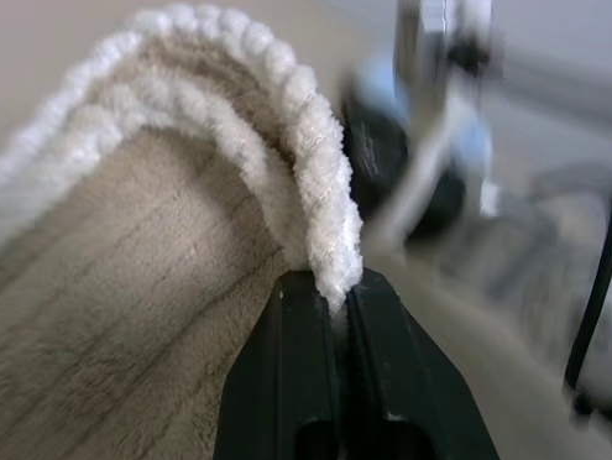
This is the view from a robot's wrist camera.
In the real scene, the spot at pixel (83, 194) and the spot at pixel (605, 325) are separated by 0.227 meters, point to point.
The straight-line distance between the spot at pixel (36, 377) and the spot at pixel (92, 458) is 0.019 meters.
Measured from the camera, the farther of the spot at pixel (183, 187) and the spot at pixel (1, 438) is the spot at pixel (183, 187).
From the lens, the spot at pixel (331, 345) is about 0.069 meters away.
